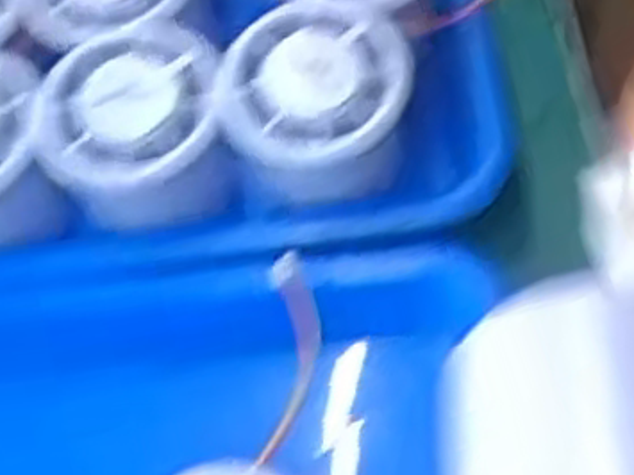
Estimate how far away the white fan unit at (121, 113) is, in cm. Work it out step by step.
Edges: (133, 24), (133, 231)
Actual size ≈ 6.6 cm
Apparent size = 231 - 24 = 207 px
Focal length ≈ 1180 px
Depth = focal length · actual size / apparent size = 1180 · 6.6 / 207 = 37.6 cm
